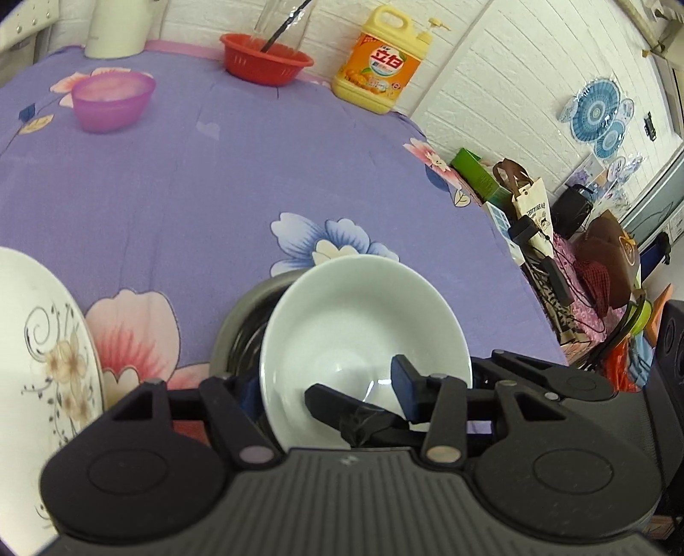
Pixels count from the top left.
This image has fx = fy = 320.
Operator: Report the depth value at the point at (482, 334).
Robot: approx. 12.0 inches
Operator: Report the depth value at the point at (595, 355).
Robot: approx. 34.1 inches
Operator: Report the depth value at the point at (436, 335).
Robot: approx. 6.5 inches
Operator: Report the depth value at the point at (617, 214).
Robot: approx. 55.5 inches
